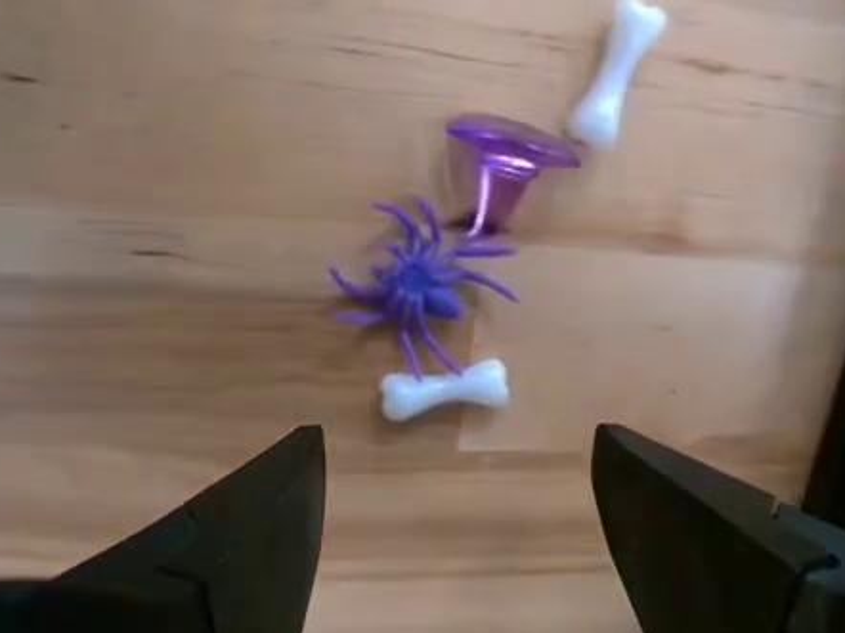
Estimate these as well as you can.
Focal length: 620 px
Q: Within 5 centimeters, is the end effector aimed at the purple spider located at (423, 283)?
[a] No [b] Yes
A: b
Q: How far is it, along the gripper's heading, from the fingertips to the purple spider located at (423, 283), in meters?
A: 0.015 meters
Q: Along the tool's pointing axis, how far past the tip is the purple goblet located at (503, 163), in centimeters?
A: 1.9 centimeters
